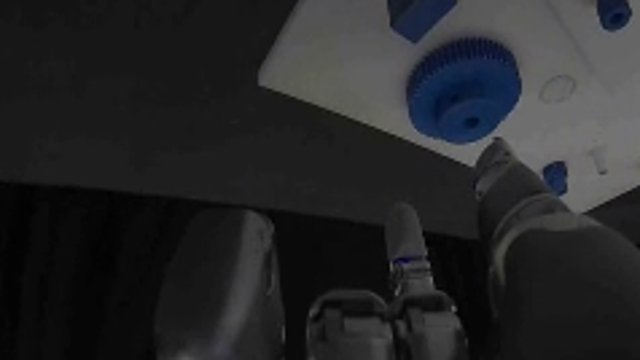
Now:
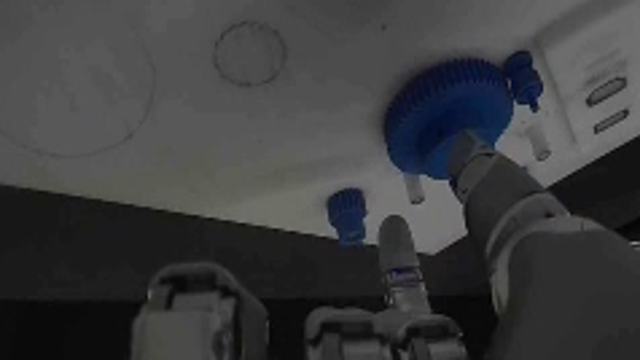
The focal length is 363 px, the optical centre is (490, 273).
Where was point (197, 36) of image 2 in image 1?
[540, 76]
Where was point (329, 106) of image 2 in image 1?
[576, 115]
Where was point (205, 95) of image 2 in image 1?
[525, 103]
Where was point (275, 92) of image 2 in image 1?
[557, 106]
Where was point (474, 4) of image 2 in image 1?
out of view
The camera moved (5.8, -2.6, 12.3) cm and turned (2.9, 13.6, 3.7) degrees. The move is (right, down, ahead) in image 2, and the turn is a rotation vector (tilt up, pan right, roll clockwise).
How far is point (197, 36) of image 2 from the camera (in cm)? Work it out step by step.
Same point in image 1: (540, 76)
Lens distortion: too large to triangulate
Depth ≈ 7.4 cm
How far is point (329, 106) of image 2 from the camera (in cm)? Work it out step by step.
Same point in image 1: (576, 115)
Lens distortion: too large to triangulate
Depth ≈ 12.6 cm
